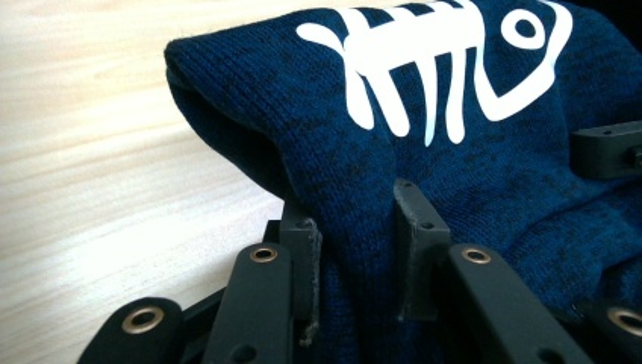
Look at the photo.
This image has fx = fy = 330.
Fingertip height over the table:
9.1cm
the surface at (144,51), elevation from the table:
0.0cm
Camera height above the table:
18.6cm
